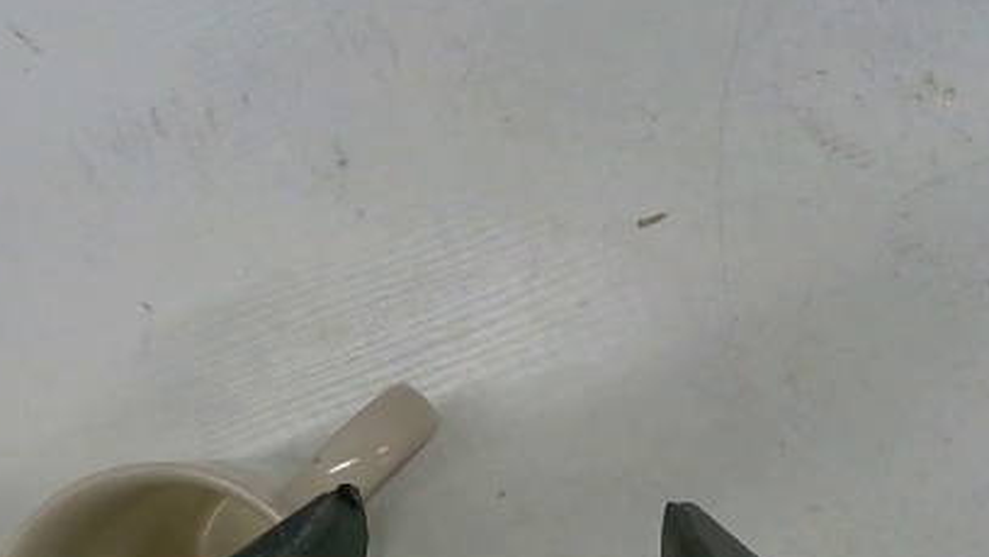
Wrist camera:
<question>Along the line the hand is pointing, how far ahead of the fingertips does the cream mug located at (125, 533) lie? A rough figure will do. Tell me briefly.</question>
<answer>0.07 m more.</answer>
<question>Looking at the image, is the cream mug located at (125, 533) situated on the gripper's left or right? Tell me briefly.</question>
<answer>Pretty sure it's left.</answer>
